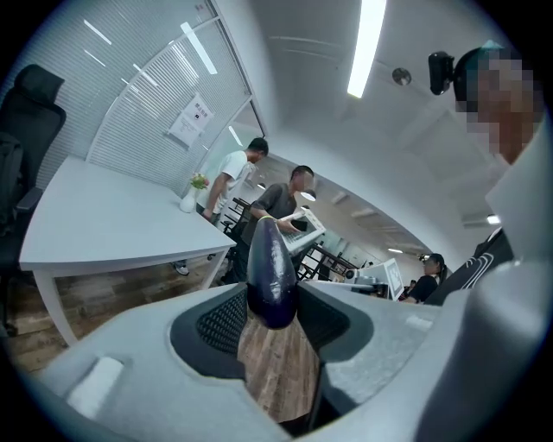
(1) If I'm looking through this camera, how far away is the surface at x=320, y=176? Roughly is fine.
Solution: approximately 234 centimeters
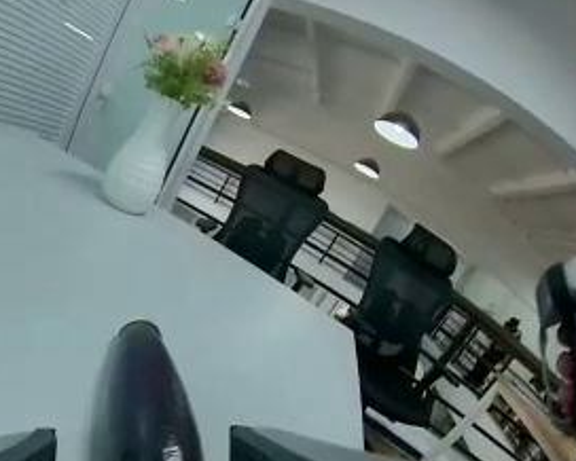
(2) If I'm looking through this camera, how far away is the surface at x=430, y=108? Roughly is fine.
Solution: approximately 452 centimeters
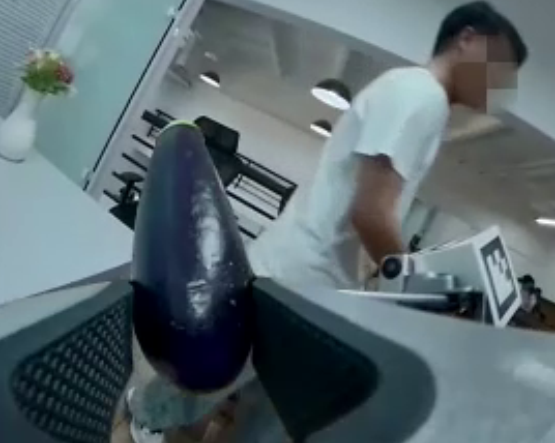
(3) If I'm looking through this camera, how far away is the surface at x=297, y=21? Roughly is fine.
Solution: approximately 208 centimeters
